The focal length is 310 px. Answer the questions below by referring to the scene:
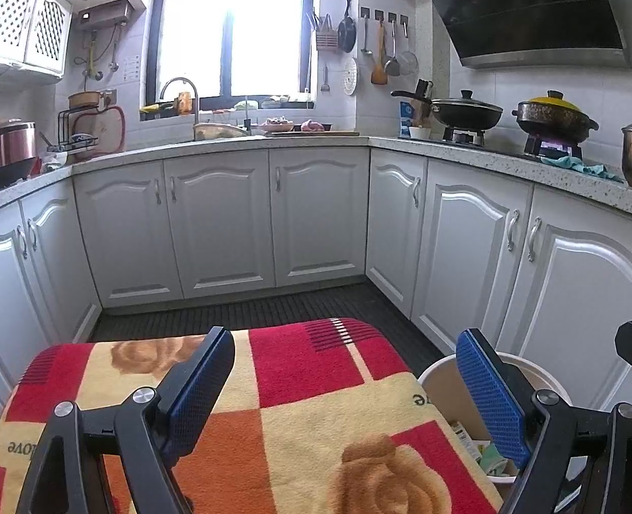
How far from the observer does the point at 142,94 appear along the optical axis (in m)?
1.480

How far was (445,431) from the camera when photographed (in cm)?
27.6

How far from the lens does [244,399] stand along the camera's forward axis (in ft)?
1.080

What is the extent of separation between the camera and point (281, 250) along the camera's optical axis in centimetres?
146.1

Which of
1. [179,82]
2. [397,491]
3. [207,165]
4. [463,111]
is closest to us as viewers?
[397,491]

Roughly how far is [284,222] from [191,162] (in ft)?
1.630

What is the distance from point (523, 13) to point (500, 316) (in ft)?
3.797

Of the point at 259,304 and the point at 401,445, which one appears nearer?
the point at 401,445

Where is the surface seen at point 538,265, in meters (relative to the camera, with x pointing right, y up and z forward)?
(0.517, -0.022, 0.601)

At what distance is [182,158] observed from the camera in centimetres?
117.5

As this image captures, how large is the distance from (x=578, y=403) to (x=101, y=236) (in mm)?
1777

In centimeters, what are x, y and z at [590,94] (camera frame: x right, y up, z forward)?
(101.2, 61.6, 71.4)

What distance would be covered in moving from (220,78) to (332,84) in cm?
71.9

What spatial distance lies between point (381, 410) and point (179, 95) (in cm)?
184.8

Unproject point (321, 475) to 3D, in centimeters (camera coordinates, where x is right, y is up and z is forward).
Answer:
(0.0, -20.0, 23.9)

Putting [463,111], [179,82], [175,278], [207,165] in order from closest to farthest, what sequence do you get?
[463,111] → [207,165] → [175,278] → [179,82]

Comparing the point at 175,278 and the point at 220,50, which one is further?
the point at 220,50

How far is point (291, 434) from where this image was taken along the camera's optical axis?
285 mm

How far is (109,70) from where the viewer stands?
1308mm

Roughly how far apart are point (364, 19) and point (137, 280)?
5.914 feet

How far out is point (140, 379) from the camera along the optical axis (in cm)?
34.5

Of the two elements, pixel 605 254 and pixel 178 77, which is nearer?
pixel 605 254

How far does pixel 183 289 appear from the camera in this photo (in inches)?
54.84
